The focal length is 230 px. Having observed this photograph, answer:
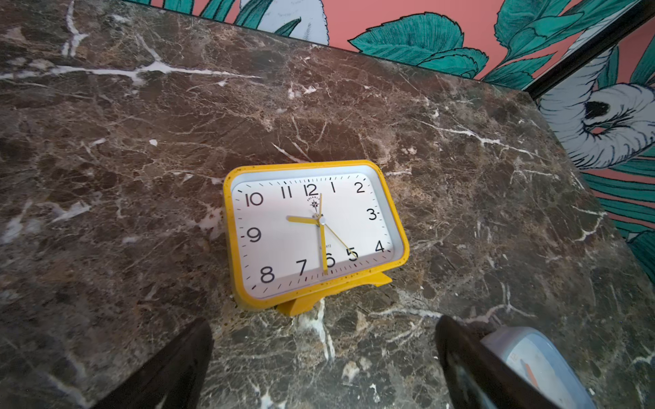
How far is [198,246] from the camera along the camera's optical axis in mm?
182

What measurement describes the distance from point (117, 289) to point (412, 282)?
248 millimetres

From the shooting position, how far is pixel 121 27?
23.4 cm

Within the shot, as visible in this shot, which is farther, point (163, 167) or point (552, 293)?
point (552, 293)

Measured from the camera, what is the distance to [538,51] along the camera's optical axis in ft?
1.682

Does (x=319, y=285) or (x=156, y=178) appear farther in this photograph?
(x=156, y=178)

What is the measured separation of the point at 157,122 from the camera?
209 mm

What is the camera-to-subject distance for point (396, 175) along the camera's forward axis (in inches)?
11.49

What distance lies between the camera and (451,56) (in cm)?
46.9

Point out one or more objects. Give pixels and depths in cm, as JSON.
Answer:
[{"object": "yellow clock", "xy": [315, 230], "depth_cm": 19.0}]

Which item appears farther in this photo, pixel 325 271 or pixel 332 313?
pixel 332 313

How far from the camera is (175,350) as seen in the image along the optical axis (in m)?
0.075

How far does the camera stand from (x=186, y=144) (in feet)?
0.690

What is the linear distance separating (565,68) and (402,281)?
0.697 metres

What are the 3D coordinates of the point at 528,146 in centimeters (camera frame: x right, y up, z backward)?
(41.0, 9.6, -45.3)

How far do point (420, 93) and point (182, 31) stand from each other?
1.148 feet

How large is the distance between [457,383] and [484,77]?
2.186 ft

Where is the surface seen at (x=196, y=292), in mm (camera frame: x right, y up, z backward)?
(-92, -65, -169)
